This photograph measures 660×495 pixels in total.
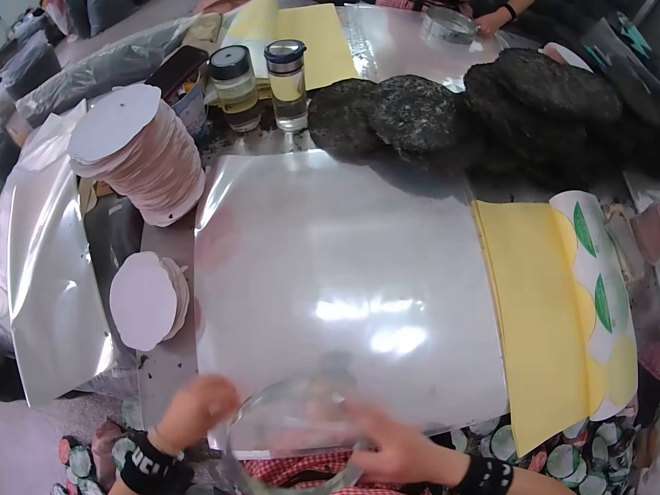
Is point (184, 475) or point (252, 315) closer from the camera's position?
point (252, 315)

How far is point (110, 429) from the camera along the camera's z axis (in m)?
1.061

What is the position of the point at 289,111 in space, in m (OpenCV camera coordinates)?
(-0.084, -0.278, 0.582)

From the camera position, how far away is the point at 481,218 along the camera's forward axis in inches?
20.66

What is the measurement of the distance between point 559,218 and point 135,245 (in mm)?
871

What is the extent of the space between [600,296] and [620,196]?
44.6 centimetres

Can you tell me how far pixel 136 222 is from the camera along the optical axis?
0.541 metres

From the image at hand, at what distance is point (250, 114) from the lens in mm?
619

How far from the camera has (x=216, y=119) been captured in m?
0.639

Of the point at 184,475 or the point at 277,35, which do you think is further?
the point at 184,475

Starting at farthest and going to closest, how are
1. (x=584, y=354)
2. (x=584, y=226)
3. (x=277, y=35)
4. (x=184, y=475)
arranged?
1. (x=184, y=475)
2. (x=277, y=35)
3. (x=584, y=226)
4. (x=584, y=354)

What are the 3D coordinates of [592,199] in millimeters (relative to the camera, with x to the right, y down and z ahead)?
(618, -134, 526)

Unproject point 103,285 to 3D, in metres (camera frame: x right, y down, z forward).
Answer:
(-0.451, 0.064, 0.486)

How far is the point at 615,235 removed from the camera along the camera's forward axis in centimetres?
47.8

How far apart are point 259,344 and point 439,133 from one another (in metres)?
0.490

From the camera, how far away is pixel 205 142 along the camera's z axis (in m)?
0.608

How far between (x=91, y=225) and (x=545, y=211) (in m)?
0.986

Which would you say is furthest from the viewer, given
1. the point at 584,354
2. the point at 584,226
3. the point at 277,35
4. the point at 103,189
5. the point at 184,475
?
the point at 184,475

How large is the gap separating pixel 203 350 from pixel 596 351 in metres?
0.746

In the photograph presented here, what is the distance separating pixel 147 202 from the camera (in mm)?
466

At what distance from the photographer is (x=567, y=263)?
483 mm

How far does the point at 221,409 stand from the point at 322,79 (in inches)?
32.59
